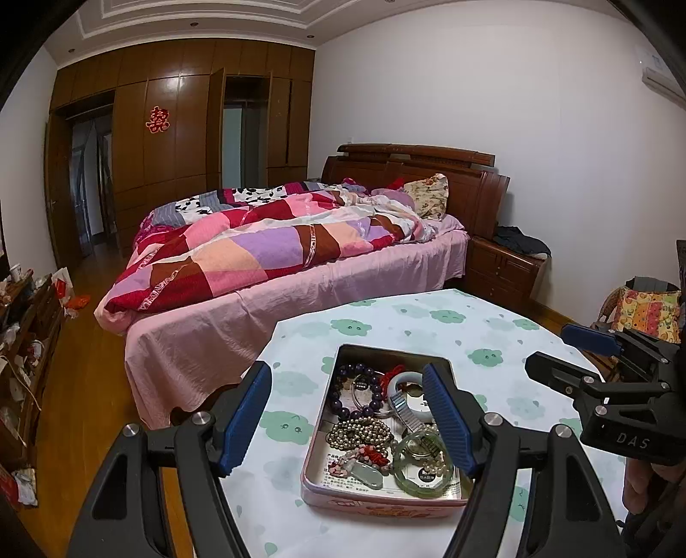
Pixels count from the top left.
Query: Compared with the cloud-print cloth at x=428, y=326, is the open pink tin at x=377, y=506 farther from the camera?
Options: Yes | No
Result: No
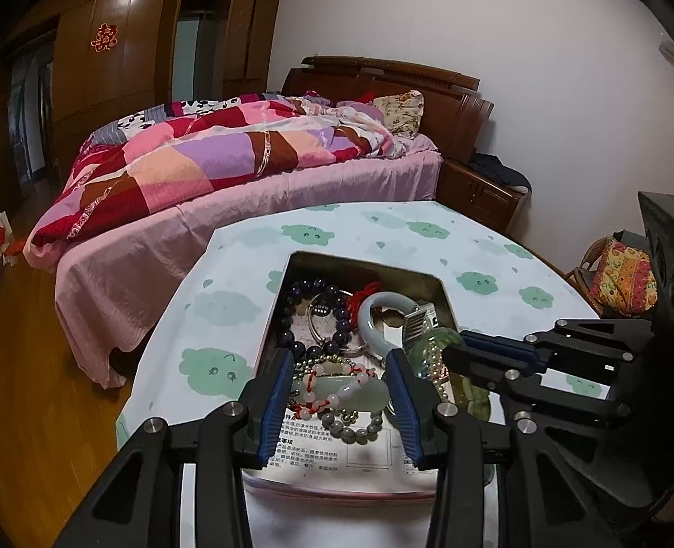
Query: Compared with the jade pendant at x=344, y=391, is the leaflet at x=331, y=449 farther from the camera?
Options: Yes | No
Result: Yes
